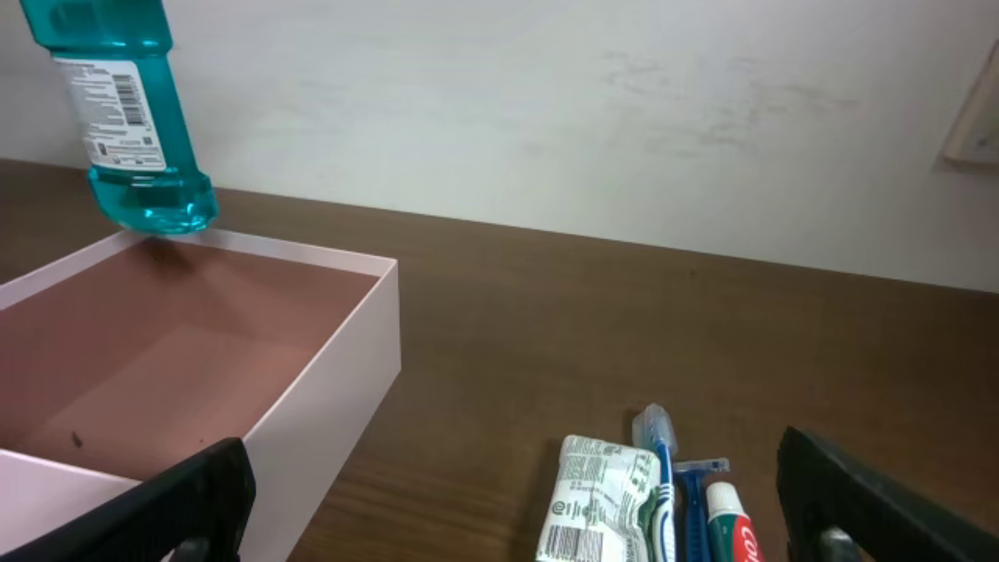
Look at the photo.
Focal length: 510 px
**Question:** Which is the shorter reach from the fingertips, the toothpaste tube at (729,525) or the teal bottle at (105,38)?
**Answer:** toothpaste tube

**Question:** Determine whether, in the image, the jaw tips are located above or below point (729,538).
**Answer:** above

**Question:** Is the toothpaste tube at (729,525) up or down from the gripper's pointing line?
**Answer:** down

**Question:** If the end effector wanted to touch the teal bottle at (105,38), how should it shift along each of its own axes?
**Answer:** left: 193 mm, up: 77 mm, forward: 200 mm

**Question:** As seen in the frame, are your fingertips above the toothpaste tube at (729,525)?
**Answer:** yes

